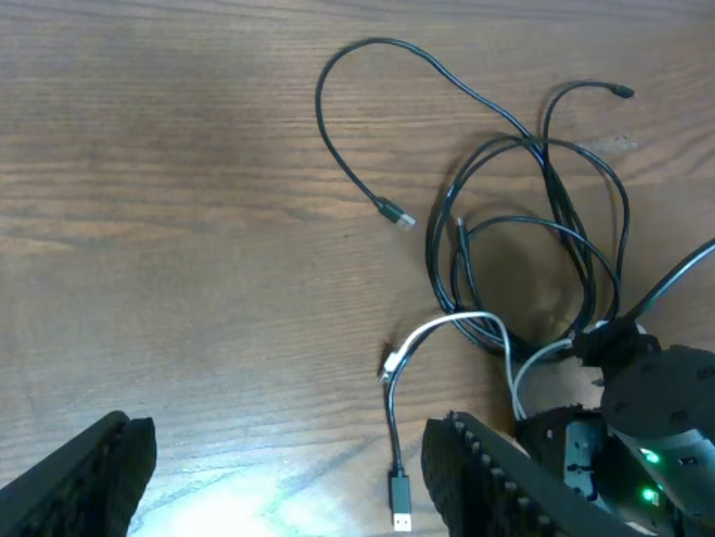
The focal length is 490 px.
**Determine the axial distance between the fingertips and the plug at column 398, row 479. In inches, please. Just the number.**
7.6

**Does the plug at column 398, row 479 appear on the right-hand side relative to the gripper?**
Yes

